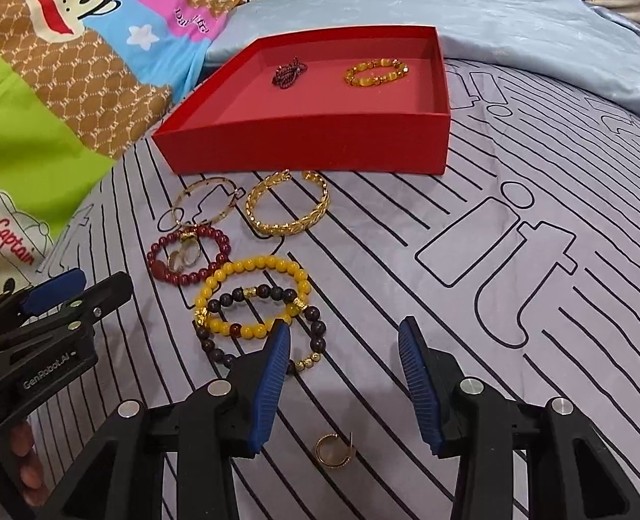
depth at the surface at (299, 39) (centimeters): 34.2
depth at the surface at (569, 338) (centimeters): 12.5
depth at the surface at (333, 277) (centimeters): 18.0
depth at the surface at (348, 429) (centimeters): 13.3
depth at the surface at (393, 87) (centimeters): 29.0
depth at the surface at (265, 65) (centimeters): 38.2
